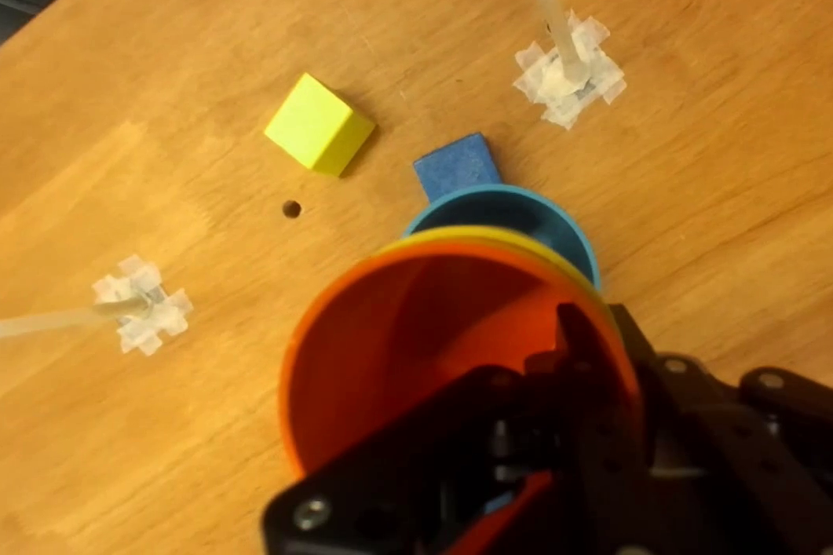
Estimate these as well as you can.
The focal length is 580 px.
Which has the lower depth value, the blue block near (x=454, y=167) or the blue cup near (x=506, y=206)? the blue cup
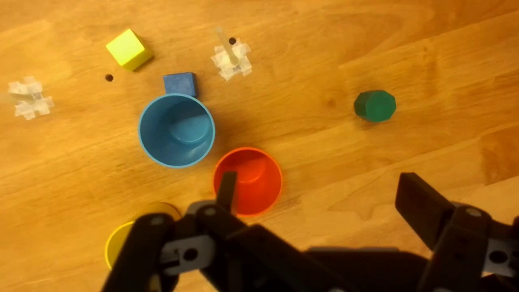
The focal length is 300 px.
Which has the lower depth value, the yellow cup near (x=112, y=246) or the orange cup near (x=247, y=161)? the yellow cup
